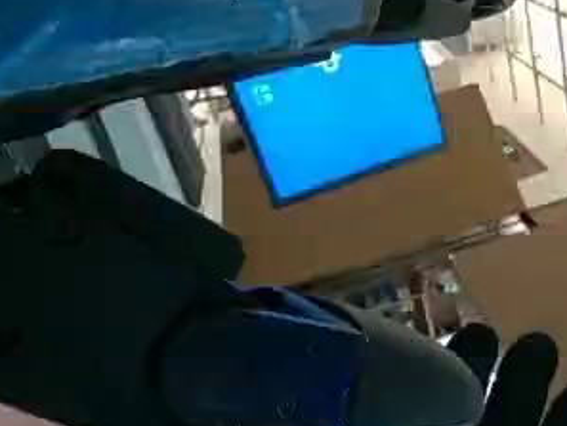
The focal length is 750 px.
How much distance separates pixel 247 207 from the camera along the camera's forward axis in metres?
3.91

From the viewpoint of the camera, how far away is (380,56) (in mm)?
1370

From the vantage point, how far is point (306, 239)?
3.85 metres

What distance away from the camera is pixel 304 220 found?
12.756 ft

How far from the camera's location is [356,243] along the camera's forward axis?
12.634 feet

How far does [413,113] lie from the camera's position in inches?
56.21
